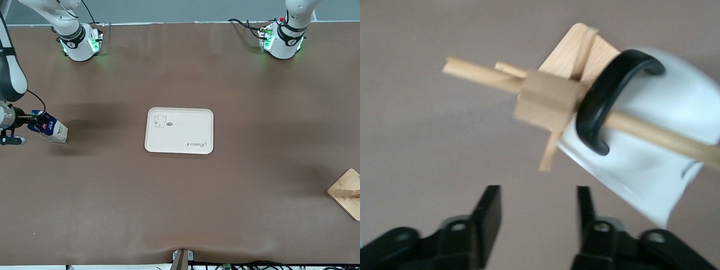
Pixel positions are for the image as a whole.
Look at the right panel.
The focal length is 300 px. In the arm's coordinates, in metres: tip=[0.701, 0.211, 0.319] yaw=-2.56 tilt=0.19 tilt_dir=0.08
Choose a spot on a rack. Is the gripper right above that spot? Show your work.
Rack: pixel (547, 99)
Where the gripper would land: (584, 137)
Gap right in the image ≈ 0.012 m, after correcting for the viewing angle (in raw pixels, the point is left of the landing spot)
Gap up in the image ≈ 0.062 m
Image right, in the arm's axes = (cos(yaw), sin(yaw)) = (cos(-2.56), sin(-2.56)) = (-0.836, -0.549)
Image up, in the arm's axes = (-sin(yaw), cos(yaw)) = (0.549, -0.836)
Move = gap right × image right + gap up × image up = 0.012 × (-0.836, -0.549) + 0.062 × (0.549, -0.836) = (0.024, -0.058) m
New position = tip + move = (0.701, 0.211) + (0.024, -0.058) = (0.725, 0.153) m
Distance to move = √(0.024² + (-0.058)²) = 0.063 m
Lined up (within 0.02 m)? 0.063 ≥ 0.02, so no
